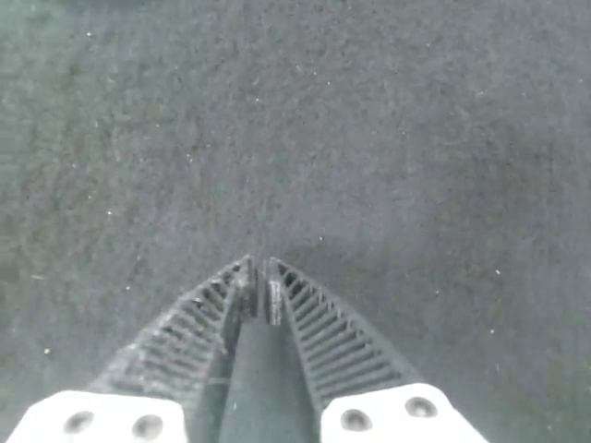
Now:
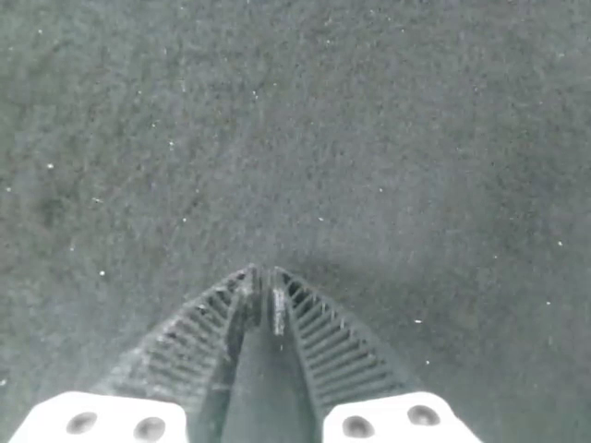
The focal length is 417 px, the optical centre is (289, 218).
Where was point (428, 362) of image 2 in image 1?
hidden
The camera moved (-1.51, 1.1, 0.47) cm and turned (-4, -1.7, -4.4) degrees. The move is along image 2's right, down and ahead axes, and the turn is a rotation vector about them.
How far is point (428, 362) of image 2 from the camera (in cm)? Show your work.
Same point in image 1: hidden, so can't triangulate
Estimated depth ≈ 14.5 cm
